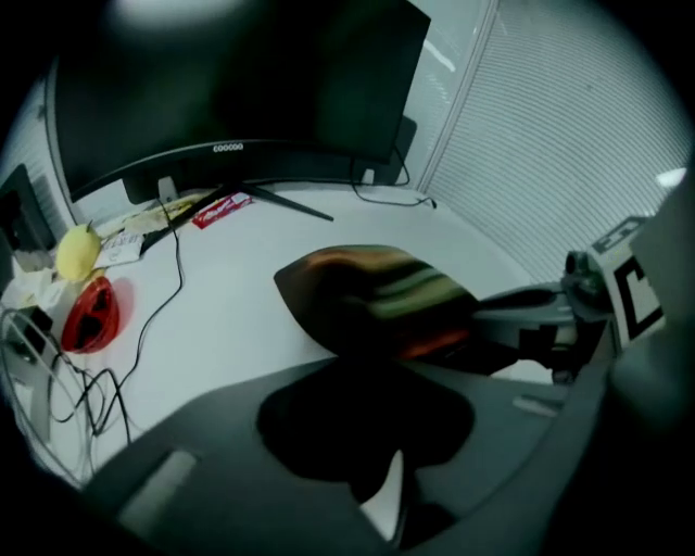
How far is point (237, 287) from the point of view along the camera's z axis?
161 millimetres

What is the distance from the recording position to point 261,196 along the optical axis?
27.9 cm

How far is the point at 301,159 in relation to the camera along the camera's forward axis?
0.36m

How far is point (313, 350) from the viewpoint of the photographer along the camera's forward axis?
0.14 metres

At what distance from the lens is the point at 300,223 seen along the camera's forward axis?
270mm

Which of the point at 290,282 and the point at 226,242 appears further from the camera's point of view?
the point at 226,242

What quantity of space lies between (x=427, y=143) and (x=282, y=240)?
2.428 ft

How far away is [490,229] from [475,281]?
0.45 m

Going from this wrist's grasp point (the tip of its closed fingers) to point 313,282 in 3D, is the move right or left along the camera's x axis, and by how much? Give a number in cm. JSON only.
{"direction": "left", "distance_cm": 4.8}

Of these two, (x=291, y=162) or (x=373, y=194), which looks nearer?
(x=291, y=162)

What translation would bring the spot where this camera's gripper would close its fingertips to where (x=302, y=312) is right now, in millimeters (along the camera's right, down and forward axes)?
(-58, -18, 46)

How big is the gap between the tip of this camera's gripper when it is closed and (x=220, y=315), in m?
0.14

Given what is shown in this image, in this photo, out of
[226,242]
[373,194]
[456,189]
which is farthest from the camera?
[456,189]

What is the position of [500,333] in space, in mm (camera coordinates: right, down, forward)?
(135, 53, 116)

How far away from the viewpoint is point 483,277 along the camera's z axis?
307 mm

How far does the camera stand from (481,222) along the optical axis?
1.846 ft

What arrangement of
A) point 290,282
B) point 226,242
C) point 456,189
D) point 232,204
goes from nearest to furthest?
1. point 290,282
2. point 226,242
3. point 232,204
4. point 456,189

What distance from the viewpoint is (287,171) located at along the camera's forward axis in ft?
1.19

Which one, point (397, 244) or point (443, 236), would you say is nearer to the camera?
point (397, 244)

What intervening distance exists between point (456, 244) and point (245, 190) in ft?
1.64

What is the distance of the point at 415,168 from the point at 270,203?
65.4cm

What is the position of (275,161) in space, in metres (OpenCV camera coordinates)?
(-0.189, -0.281, 0.329)

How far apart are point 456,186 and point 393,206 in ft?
1.42

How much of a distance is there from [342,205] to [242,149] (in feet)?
0.74

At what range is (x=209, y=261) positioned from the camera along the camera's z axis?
0.17 meters

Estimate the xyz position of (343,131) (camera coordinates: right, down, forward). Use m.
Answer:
(-0.017, -0.261, 0.239)
